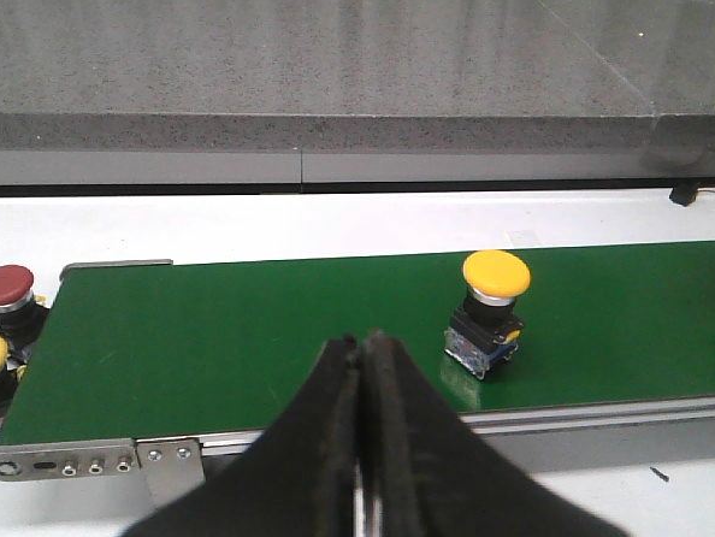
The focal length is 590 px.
The depth at point 106,425 is 33.5 centimeters.
The depth at point 6,219 is 58.5 centimeters.
The depth at point 439,278 is 44.0 centimeters.
The depth at point 295,263 is 44.9 centimeters.
The depth at point 149,86 is 61.0 centimeters.
